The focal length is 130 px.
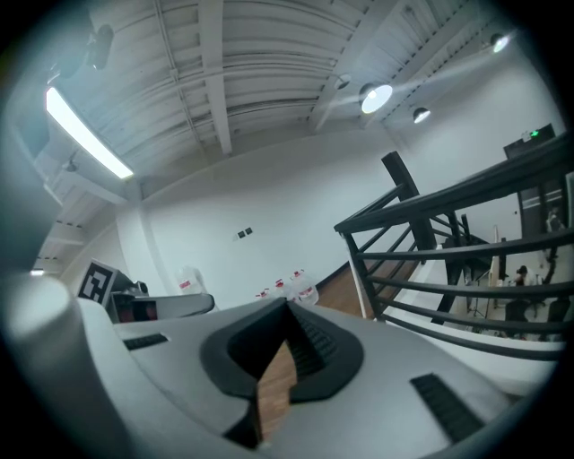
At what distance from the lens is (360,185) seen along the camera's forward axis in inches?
108.86

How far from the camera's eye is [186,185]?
6.141 feet

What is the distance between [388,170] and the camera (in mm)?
1237

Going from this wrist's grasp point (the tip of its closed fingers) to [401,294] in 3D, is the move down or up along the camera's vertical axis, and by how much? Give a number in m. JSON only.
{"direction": "down", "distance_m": 0.510}

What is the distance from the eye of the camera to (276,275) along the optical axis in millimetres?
2069

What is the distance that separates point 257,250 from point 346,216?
1789 mm

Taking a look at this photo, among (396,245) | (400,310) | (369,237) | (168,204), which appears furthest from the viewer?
(369,237)

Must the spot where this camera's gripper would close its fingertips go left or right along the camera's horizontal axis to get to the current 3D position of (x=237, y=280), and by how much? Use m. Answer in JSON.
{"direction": "left", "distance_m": 0.742}

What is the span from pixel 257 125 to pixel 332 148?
5.472ft

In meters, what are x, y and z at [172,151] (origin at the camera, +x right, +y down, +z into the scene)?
(-1.821, -1.232, 1.611)

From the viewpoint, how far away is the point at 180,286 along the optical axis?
57.61 inches

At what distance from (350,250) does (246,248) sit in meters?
1.587

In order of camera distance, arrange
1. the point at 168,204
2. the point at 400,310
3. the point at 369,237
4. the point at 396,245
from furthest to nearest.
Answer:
the point at 369,237
the point at 168,204
the point at 396,245
the point at 400,310

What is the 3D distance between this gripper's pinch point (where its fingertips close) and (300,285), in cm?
196.0

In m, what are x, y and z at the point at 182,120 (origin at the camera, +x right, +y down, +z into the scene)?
(-1.411, -1.459, 1.270)

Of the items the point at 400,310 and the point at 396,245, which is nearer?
the point at 400,310

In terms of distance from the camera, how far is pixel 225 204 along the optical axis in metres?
2.009

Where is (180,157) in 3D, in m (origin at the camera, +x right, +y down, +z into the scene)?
(-1.829, -1.223, 1.834)

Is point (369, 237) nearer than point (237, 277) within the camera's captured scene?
No

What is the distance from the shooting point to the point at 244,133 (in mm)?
2168

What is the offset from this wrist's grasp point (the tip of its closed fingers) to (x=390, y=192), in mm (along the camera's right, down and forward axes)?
(942, -375, 919)

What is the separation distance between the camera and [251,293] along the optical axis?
194.0cm

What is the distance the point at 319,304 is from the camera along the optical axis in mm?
1744

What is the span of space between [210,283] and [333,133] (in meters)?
4.019

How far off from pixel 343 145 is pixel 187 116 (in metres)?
3.163

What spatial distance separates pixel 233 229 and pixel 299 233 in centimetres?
105.1

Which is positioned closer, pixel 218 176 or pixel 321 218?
pixel 218 176
